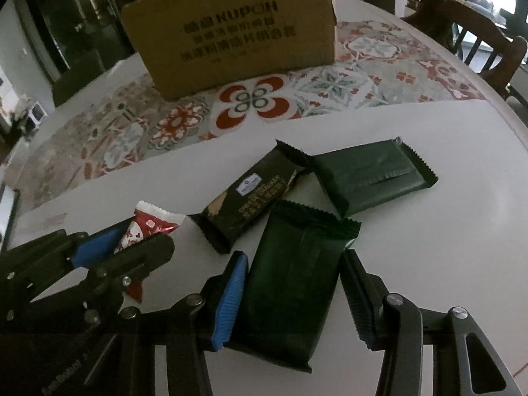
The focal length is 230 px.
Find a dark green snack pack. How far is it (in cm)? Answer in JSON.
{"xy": [296, 283], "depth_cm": 10.3}
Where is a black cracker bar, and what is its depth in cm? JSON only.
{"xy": [249, 195], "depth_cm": 15.4}
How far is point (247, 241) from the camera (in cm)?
14.6
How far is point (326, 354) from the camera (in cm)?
10.4
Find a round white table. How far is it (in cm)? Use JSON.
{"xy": [478, 235], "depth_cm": 12.4}
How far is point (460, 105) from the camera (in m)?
0.196
